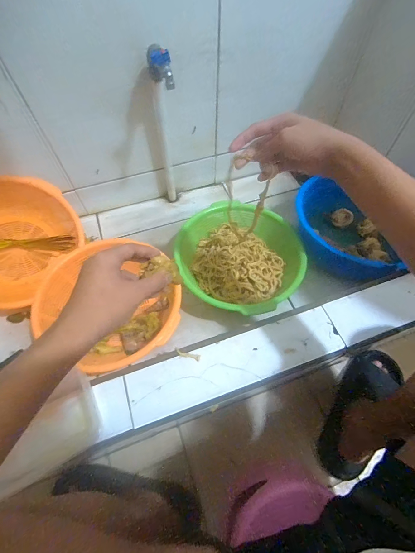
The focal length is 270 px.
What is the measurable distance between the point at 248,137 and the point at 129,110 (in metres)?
0.38

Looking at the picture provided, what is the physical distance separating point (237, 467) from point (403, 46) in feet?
3.27

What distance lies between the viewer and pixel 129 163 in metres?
0.71

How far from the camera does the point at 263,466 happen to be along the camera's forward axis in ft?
1.94

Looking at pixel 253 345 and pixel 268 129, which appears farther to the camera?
pixel 253 345

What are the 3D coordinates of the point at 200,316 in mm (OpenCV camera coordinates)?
(-17, 93, 637)

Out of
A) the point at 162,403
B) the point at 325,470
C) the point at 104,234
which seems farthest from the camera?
the point at 104,234

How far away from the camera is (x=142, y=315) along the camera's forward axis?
626 millimetres

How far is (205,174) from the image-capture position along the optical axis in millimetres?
816

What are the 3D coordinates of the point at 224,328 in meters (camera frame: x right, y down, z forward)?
(0.040, 0.121, 0.628)

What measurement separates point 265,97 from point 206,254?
44.2cm

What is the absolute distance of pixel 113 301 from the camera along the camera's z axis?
0.26 m

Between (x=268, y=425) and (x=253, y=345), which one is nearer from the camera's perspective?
(x=253, y=345)

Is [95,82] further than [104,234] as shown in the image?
No

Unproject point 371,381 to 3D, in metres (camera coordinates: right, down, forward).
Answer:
(0.390, 0.250, 0.643)

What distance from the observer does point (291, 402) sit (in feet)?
2.17

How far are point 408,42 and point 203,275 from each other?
26.65 inches

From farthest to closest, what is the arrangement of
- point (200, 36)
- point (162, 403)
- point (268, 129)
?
point (200, 36) → point (162, 403) → point (268, 129)

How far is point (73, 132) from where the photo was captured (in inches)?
23.87

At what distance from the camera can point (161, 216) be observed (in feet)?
2.64

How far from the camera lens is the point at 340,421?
62.8 centimetres

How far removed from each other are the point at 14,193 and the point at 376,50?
3.055 ft

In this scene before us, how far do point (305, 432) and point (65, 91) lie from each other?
89.9 centimetres
